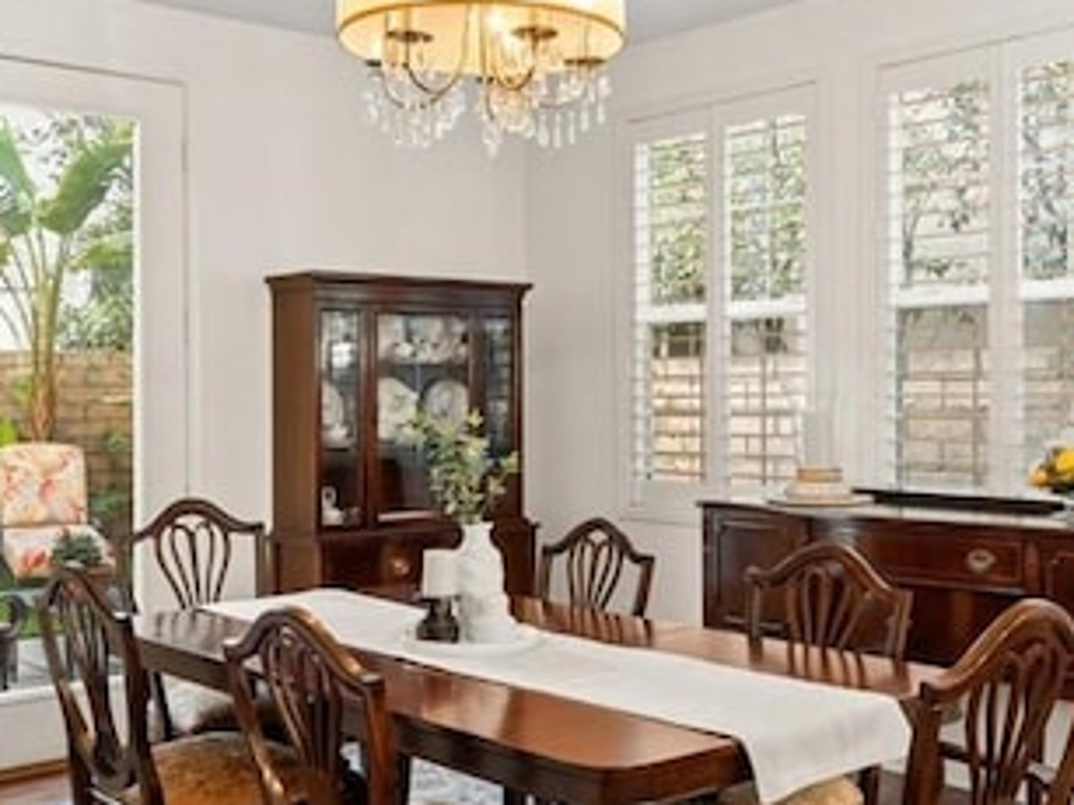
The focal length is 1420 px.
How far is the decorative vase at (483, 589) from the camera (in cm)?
306.8
